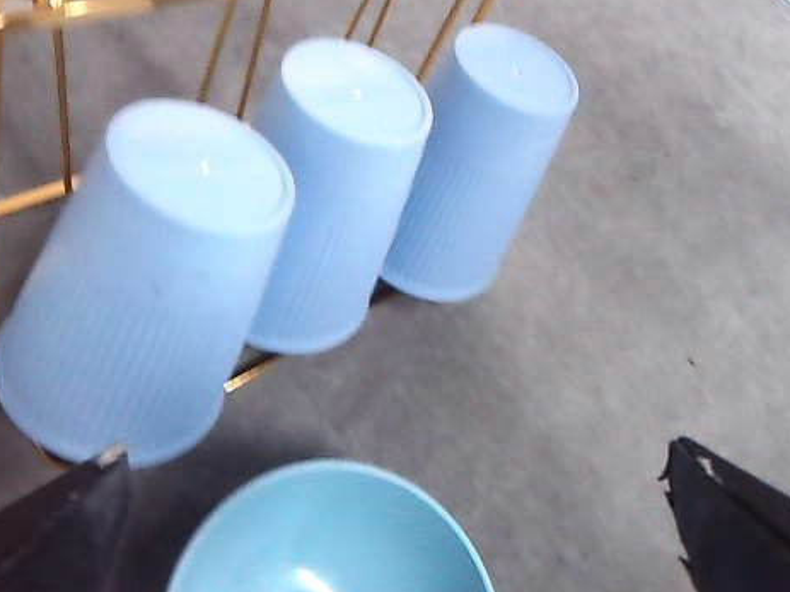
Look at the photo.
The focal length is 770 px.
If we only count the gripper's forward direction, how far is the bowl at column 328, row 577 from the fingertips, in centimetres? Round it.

15 centimetres.

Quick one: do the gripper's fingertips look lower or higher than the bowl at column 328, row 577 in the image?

Higher.

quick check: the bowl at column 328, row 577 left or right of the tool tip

Left.

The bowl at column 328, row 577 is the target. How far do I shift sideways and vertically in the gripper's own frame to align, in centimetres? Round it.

3 centimetres to the left, then 15 centimetres down.

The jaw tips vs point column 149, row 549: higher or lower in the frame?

Higher.

